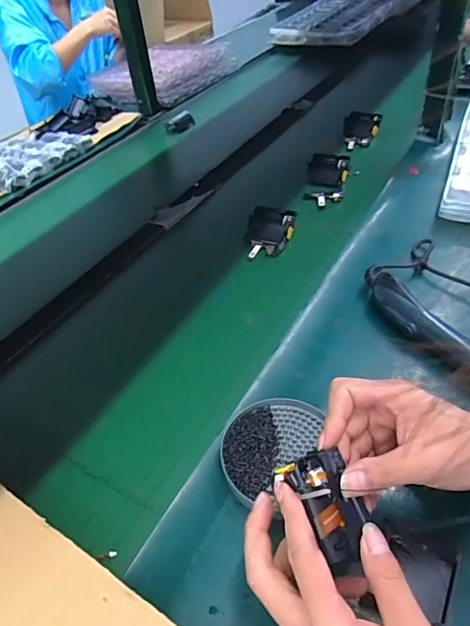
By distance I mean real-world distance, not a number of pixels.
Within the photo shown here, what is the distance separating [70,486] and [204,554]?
0.494 feet

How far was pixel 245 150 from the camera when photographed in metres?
1.017

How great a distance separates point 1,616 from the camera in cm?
30.5

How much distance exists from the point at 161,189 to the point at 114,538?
2.802ft

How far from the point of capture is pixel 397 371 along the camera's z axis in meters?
0.503

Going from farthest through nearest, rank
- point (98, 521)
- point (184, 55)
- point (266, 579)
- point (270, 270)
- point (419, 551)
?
point (184, 55), point (270, 270), point (98, 521), point (419, 551), point (266, 579)

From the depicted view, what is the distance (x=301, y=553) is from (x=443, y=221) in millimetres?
579

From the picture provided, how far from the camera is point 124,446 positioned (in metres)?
0.475

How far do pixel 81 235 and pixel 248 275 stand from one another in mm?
377

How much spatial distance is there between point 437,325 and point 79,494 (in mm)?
415

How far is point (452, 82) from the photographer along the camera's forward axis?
32.30 inches

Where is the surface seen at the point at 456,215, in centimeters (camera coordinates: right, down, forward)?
(33.5, -14.6, 68.9)

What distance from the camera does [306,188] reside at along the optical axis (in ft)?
2.660

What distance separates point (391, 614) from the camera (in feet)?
0.820

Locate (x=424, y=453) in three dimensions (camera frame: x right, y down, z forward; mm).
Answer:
(128, 95, 302)

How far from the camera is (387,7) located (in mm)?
1459

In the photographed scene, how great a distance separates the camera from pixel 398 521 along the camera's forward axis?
1.250ft

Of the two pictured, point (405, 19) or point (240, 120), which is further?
point (405, 19)

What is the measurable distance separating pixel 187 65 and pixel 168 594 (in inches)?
53.30

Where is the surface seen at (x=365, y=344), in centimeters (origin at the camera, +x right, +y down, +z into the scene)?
(15.5, 3.7, 53.4)

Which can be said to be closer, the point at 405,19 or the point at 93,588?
the point at 93,588

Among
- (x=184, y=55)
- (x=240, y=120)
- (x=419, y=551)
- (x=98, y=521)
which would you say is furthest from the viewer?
(x=184, y=55)

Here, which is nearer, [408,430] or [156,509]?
[408,430]
